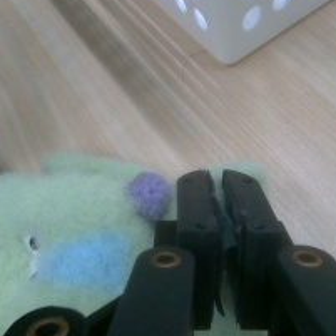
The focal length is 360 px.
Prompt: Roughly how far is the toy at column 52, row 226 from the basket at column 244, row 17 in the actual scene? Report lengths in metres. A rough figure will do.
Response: Roughly 0.10 m.

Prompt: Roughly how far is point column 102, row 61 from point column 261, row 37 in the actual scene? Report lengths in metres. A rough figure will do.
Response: Roughly 0.08 m.

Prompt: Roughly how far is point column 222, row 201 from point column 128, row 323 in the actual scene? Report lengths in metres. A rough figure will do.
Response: Roughly 0.05 m.

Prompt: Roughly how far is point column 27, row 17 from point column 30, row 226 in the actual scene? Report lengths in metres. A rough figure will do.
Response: Roughly 0.16 m.

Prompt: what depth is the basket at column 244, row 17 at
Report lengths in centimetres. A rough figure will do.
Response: Roughly 14 cm.

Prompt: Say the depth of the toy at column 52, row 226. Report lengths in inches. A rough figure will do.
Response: Roughly 4 in.

